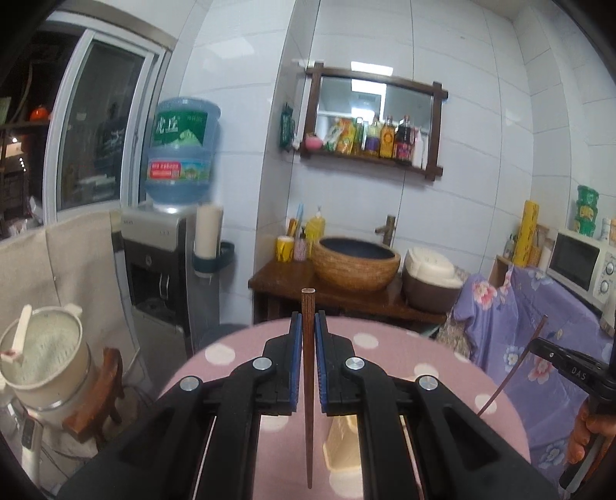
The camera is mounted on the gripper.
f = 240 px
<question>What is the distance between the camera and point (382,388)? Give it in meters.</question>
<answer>Around 0.062 m</answer>
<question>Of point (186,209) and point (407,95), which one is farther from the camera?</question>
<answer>Point (407,95)</answer>
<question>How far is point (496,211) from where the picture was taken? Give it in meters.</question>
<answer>Around 1.027 m</answer>
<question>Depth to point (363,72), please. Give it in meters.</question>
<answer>Around 0.926 m</answer>
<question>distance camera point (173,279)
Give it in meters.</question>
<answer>Around 0.707 m</answer>
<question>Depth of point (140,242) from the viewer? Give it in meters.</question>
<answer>Around 0.681 m</answer>
